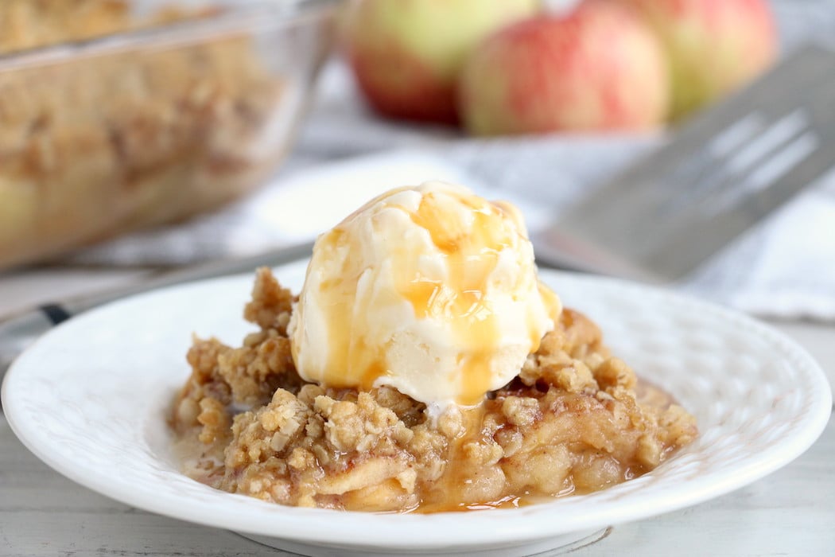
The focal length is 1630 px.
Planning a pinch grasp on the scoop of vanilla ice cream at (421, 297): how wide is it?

5.5 cm.

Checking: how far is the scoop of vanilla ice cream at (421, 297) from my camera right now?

35.7 cm.

